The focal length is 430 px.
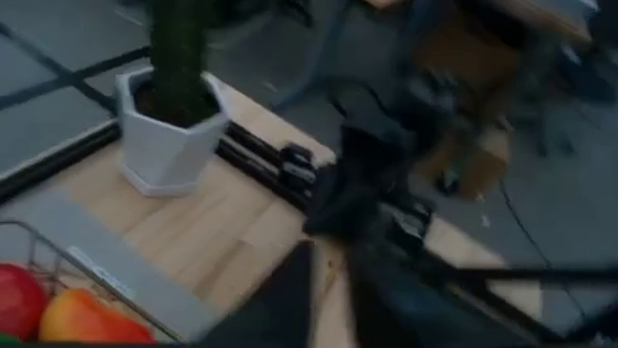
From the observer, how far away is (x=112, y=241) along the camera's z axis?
530 millimetres

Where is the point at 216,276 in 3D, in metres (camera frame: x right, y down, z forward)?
(-0.120, 0.134, 0.551)

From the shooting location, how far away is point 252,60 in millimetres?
2806

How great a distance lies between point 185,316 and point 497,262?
578 millimetres

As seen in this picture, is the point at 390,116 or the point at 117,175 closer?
the point at 390,116

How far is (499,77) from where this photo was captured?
225.3 centimetres

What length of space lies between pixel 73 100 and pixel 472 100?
1.994 metres

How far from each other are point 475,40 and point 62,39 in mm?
2124

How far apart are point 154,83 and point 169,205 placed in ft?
0.576

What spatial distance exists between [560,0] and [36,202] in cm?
215.8

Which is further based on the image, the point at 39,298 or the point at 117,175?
the point at 117,175

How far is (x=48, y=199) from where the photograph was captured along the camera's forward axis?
536 millimetres

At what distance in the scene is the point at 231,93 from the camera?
860mm

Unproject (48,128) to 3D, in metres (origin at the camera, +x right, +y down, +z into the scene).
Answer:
(-1.072, -0.188, 1.728)

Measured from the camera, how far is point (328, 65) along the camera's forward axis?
3.073 meters

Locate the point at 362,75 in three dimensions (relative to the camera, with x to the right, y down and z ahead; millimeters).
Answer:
(390, -722, 3193)

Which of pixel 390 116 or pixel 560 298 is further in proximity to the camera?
pixel 560 298

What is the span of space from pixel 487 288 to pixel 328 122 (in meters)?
1.912

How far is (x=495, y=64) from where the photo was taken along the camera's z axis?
2234 mm

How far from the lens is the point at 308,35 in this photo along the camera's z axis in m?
3.410

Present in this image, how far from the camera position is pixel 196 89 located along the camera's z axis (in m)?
0.537

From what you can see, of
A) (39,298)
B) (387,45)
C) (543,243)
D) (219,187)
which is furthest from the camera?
(387,45)

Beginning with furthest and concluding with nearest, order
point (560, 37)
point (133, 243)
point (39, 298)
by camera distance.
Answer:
point (560, 37)
point (133, 243)
point (39, 298)
